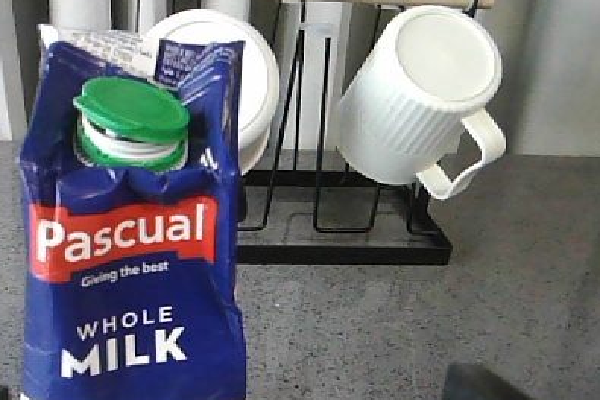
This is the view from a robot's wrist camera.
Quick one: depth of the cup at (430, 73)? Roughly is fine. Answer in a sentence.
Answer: From the viewpoint of this photo, the cup at (430, 73) is 43 centimetres away.
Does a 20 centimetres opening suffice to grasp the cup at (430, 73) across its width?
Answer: yes
